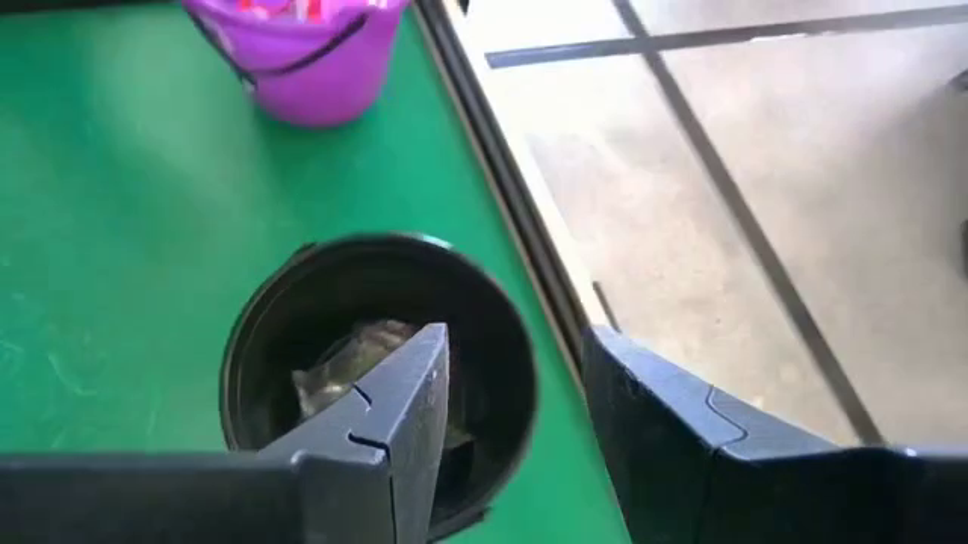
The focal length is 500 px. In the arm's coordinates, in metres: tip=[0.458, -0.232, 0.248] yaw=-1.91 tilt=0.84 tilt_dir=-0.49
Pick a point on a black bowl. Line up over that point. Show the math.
Black bowl: pixel (395, 277)
Going straight down, the gripper lands at: (435, 461)
Offset right in the image: about -0.034 m
Offset up in the image: about 0.093 m
Image right, in the arm's axes = (cos(yaw), sin(yaw)) = (cos(-1.91), sin(-1.91)) = (-0.333, -0.943)
Image up, in the arm's axes = (-sin(yaw), cos(yaw)) = (0.943, -0.333)
Move = offset right * image right + offset up * image up = -0.034 * (-0.333, -0.943) + 0.093 * (0.943, -0.333) = (0.099, 0.001) m
Goal = tip + move = (0.458, -0.232) + (0.099, 0.001) = (0.557, -0.231) m
Length of the move = sqrt(0.099^2 + 0.001^2) = 0.099 m
Lined up before moving (within 0.02 m)? 0.099 >= 0.02, so no
